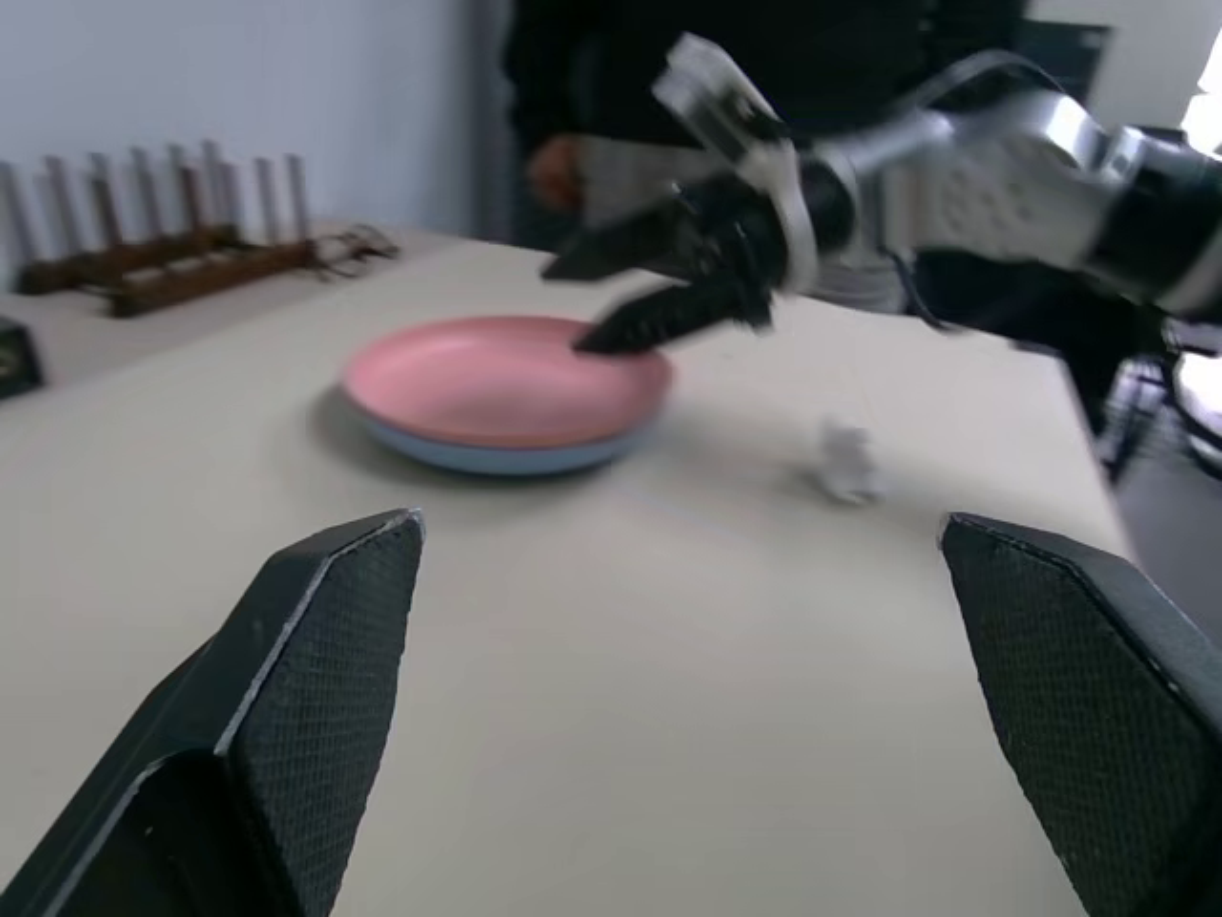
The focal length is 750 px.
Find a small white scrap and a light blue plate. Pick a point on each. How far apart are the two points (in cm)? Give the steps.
Small white scrap: pixel (846, 472), depth ≈ 41.2 cm
Light blue plate: pixel (506, 463), depth ≈ 37.1 cm
Difference across the image ≈ 18.1 cm
Depth difference = 41.2 - 37.1 = 4.1 cm
Straight-line distance = √(difference across the image² + depth difference²) = √(18.1² + 4.1²) = 18.6 cm
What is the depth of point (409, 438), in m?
0.374
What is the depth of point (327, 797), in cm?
7.1
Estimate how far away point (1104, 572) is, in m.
0.074
